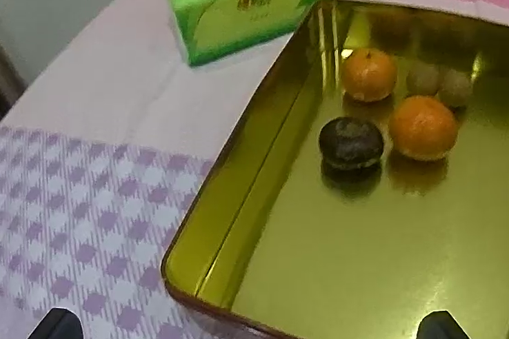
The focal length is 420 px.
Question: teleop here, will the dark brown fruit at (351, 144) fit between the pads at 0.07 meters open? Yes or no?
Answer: yes

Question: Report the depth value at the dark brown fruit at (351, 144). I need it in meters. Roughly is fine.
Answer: I'd say 0.23 meters.

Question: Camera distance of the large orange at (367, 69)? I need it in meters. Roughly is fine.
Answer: The large orange at (367, 69) sits about 0.26 meters away.

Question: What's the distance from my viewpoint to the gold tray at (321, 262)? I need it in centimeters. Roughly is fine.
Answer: 22 centimeters from the camera.

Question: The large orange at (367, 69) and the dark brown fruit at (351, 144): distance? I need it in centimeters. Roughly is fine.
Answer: I get 6 centimeters.

